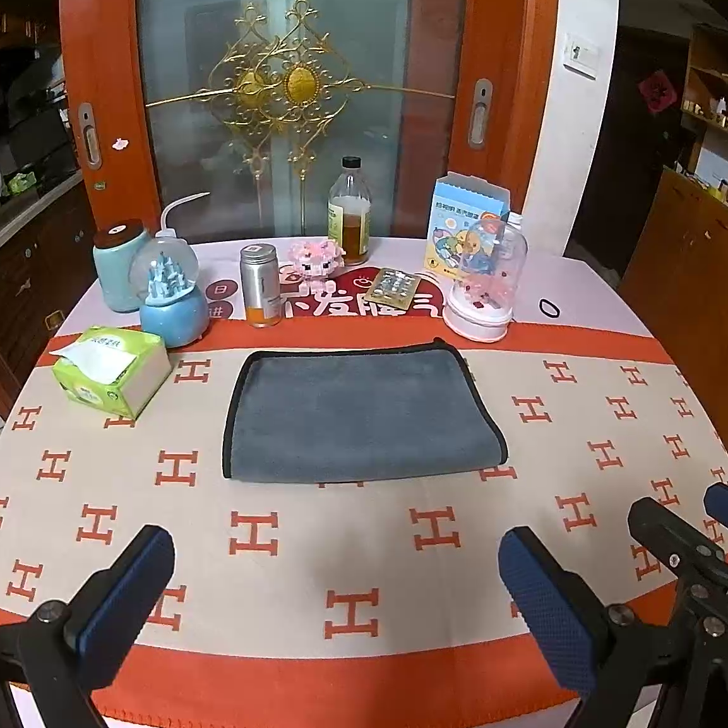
Q1. To shift a zoomed-in viewing window from the pink domed toy over to the blue snow globe, would the window move left or right?
A1. Left.

Q2. To shift the view from the blue snow globe toward the pink domed toy, should the camera pan right or left?
A2. Right.

